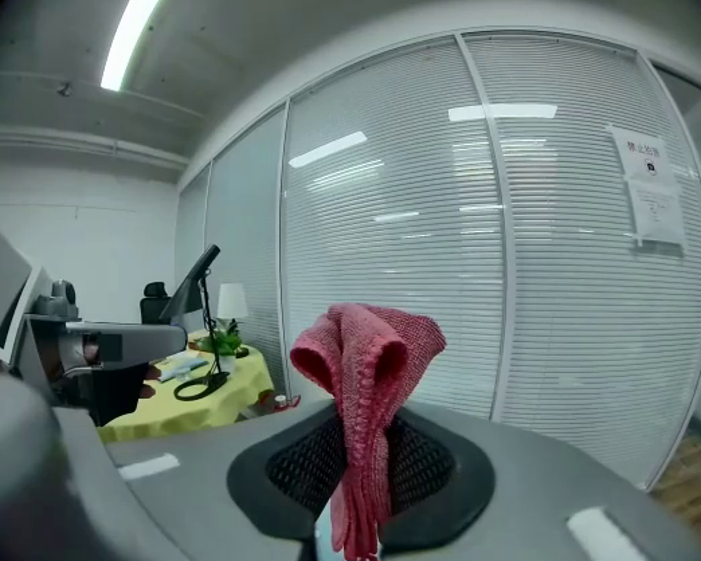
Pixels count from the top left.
Query: Which of these is closer to the viewer: the spot at pixel (465, 248) or the spot at pixel (335, 171)?
A: the spot at pixel (465, 248) B: the spot at pixel (335, 171)
Result: A: the spot at pixel (465, 248)
Query: Which of these is closer to the viewer: the spot at pixel (408, 228) or the spot at pixel (243, 163)?
A: the spot at pixel (243, 163) B: the spot at pixel (408, 228)
Result: B: the spot at pixel (408, 228)
Query: Which of these is closer to the viewer: the spot at pixel (382, 349) or the spot at pixel (227, 138)?
A: the spot at pixel (382, 349) B: the spot at pixel (227, 138)
Result: A: the spot at pixel (382, 349)
Query: Checking: how far is the spot at pixel (408, 228) from the spot at pixel (243, 163)?
A: 15.0 cm B: 70.1 cm C: 32.4 cm D: 151.4 cm
Result: D: 151.4 cm
Query: In this picture, how far from the camera is the spot at pixel (470, 361)?
A: 72.3 cm B: 146.1 cm
Result: A: 72.3 cm
Query: Let me check the distance from the spot at pixel (335, 171) to the spot at pixel (470, 361).
A: 241.2 cm B: 510.2 cm C: 114.0 cm
Result: C: 114.0 cm
